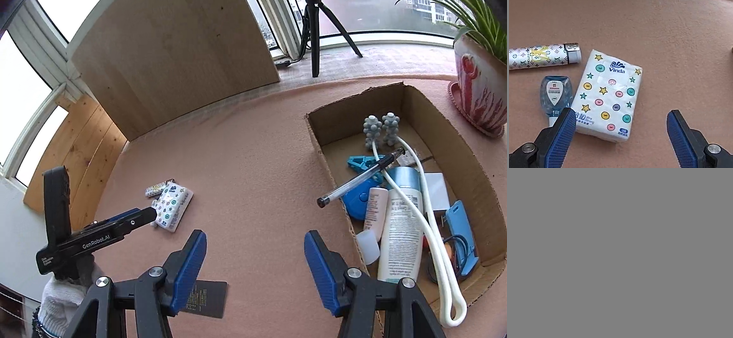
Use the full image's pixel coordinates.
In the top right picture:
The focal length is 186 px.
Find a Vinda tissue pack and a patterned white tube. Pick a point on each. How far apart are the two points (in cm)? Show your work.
Vinda tissue pack: at (609, 94), depth ≈ 16.2 cm
Patterned white tube: at (541, 56), depth ≈ 17.9 cm
Difference across the image ≈ 8.0 cm
Depth difference = 17.9 - 16.2 = 1.7 cm
Straight-line distance = sqrt(difference across the image^2 + depth difference^2) = sqrt(8.0^2 + 1.7^2) = 8.2 cm
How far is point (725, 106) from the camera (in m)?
0.232
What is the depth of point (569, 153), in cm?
15.5
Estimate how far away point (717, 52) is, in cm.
27.6
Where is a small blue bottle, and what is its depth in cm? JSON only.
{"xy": [555, 96], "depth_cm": 15.9}
